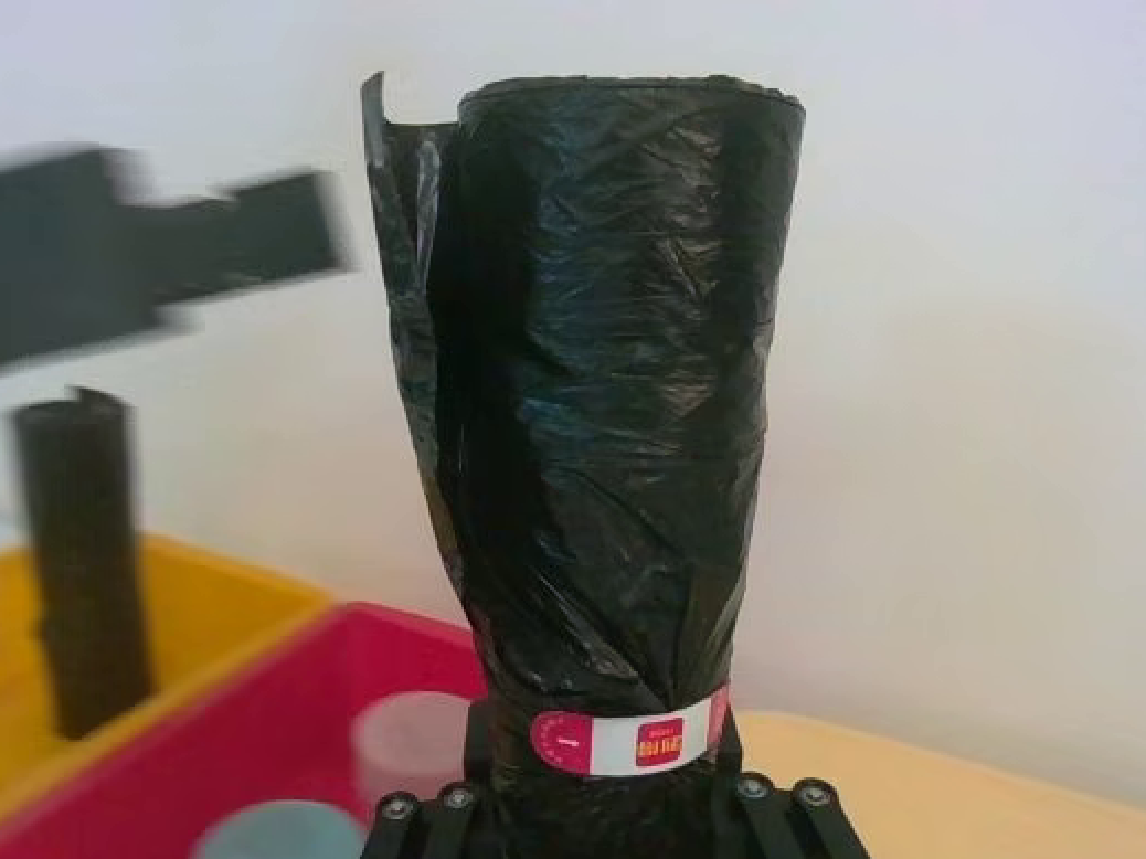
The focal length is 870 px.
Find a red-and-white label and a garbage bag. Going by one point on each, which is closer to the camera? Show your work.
Red-and-white label: pixel (581, 745), depth ≈ 13.3 cm
Garbage bag: pixel (581, 232), depth ≈ 9.7 cm
Depths: 9.7 < 13.3
Closer: garbage bag
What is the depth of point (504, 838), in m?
0.144
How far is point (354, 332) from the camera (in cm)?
47.1
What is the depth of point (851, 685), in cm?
42.7
